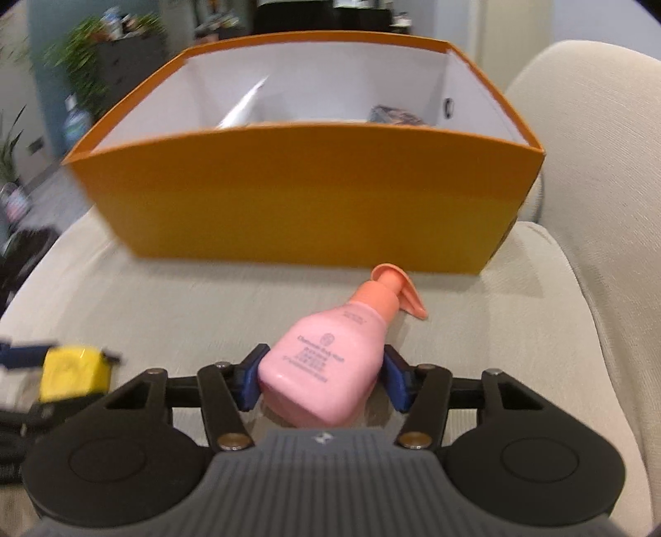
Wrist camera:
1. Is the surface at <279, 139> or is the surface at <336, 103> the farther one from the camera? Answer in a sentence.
That would be the surface at <336, 103>.
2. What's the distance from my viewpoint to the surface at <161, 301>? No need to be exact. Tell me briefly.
Approximately 7 inches.
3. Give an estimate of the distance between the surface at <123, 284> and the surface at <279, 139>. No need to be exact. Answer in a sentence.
I get 7 inches.
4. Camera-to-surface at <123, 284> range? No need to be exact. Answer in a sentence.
I'd say 8 inches.
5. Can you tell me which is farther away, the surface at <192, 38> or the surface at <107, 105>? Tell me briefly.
The surface at <192, 38>, I'd say.
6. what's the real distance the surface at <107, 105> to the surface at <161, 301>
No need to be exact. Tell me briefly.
Looks like 115 inches.
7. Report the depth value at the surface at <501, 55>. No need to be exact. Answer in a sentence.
It's 46 inches away.
